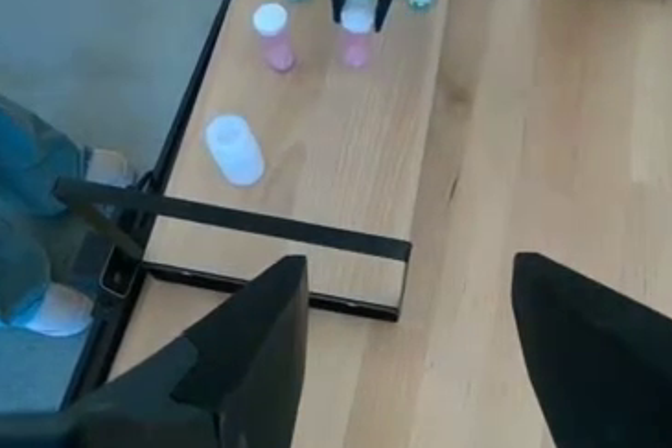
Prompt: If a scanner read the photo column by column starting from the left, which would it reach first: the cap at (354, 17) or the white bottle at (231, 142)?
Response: the white bottle

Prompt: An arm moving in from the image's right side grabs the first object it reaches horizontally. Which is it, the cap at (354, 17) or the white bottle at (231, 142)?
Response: the cap

